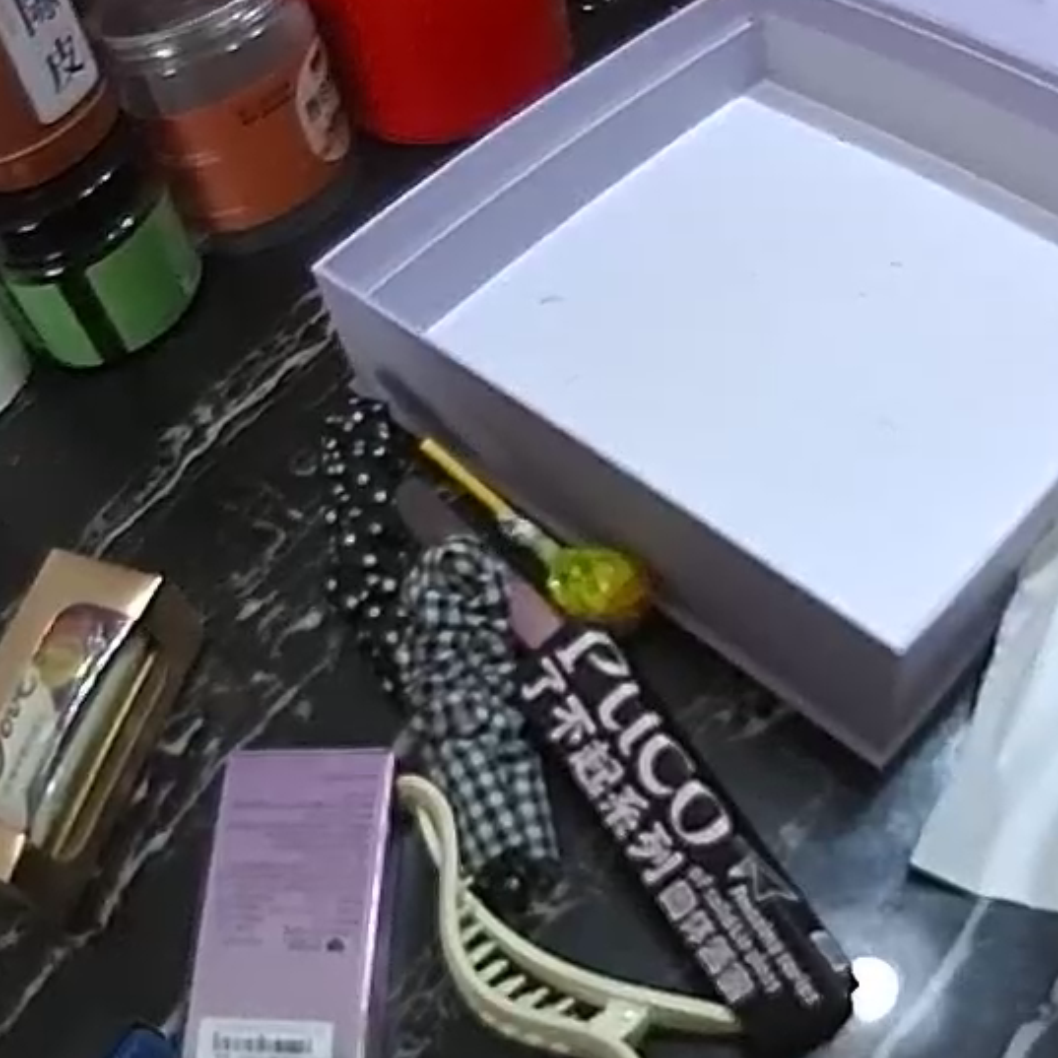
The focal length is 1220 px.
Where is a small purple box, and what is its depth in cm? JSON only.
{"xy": [294, 923], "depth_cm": 29.7}
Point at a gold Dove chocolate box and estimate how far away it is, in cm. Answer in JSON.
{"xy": [54, 726], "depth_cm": 30.6}
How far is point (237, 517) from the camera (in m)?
0.382
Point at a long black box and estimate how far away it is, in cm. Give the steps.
Pixel: (694, 824)
Endpoints: (613, 844), (712, 776)
Size in pixels = sqrt((712 - 613)**2 + (844 - 776)**2) = 120 px
True size ~ 3.0 cm
Distance = focal length * true size / size in pixels = 1220 * 3.0 / 120 = 30.5 cm
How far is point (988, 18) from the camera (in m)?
0.379
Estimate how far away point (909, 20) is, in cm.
39.4
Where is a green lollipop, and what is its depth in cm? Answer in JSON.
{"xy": [595, 578], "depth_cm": 32.8}
